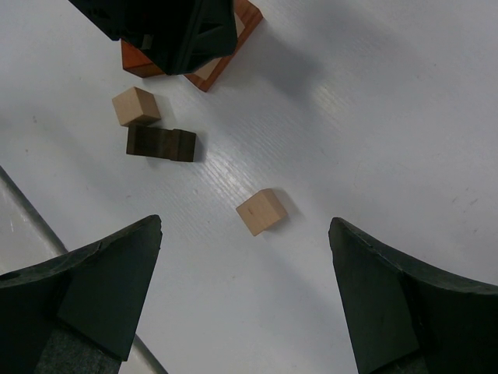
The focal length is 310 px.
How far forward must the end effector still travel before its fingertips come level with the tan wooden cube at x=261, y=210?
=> 2.7 inches
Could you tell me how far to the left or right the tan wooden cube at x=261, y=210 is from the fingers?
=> 0.4 inches right
